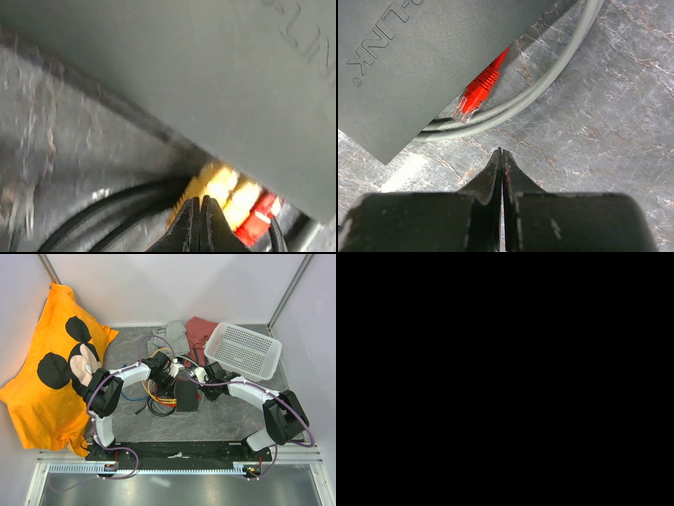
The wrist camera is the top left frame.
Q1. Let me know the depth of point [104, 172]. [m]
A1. Its depth is about 0.153m.

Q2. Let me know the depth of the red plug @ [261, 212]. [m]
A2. Its depth is about 0.166m.

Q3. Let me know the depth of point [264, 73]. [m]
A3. Its depth is about 0.132m.

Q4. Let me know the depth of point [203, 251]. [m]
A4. Its depth is about 0.094m.

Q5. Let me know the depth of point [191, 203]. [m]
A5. Its depth is about 0.134m.

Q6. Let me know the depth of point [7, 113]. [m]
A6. Its depth is about 0.132m.

